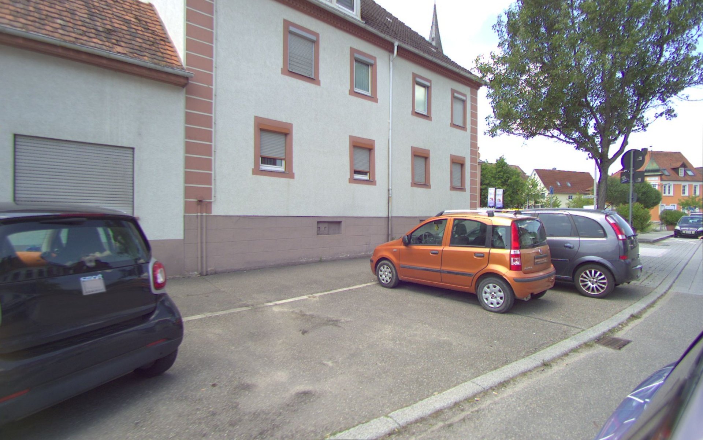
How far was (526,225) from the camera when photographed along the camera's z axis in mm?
5617

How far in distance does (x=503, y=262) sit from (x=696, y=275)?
297 inches

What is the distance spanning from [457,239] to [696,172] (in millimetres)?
80724

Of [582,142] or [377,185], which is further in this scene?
[377,185]

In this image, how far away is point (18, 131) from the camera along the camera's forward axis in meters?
6.24

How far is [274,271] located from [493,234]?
498cm

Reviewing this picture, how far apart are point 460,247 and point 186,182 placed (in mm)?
6019

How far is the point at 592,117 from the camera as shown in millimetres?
9335

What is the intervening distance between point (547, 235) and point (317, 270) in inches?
201

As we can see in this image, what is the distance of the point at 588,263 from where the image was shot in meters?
6.81

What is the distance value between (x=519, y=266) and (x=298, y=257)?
6055 millimetres

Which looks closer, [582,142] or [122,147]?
[122,147]

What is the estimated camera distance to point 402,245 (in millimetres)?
7074

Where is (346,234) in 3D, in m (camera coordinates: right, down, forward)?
(0.00, 0.57, 11.28)

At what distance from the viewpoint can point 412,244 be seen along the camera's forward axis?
691 centimetres

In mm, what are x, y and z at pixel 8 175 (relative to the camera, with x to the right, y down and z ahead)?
(-5750, -658, 6183)

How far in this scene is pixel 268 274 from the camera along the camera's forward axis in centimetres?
848

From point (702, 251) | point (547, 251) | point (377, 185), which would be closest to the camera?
point (547, 251)

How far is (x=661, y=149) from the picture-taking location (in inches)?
2576

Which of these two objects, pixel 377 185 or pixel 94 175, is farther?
pixel 377 185

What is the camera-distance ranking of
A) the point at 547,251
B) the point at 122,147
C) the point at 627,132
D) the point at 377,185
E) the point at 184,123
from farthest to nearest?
1. the point at 377,185
2. the point at 627,132
3. the point at 184,123
4. the point at 122,147
5. the point at 547,251

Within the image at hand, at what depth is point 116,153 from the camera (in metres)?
7.27

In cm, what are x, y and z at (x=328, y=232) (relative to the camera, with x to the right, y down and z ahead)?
(-55, 48, 1096)
